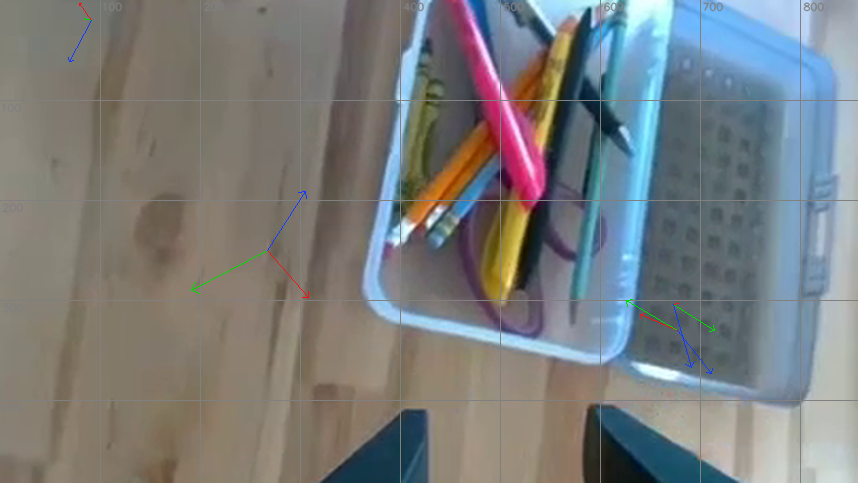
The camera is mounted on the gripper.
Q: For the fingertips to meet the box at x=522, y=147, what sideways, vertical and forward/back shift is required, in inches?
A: right by 1 / up by 1 / forward by 9
